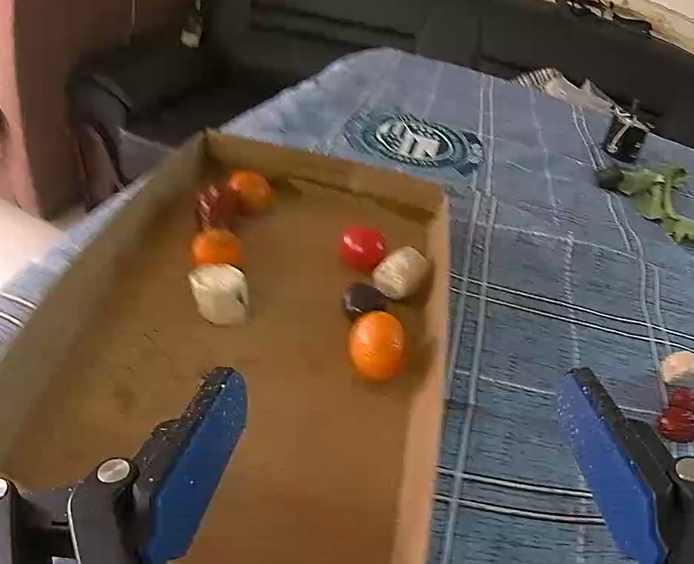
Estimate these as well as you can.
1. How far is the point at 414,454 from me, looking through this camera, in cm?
approx. 21.4cm
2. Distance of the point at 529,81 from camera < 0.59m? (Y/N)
N
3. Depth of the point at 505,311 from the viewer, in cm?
approx. 31.4cm
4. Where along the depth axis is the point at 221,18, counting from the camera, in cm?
approx. 144.3cm
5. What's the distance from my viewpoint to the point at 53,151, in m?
approx. 1.312m
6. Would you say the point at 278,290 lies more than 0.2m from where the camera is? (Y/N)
Y
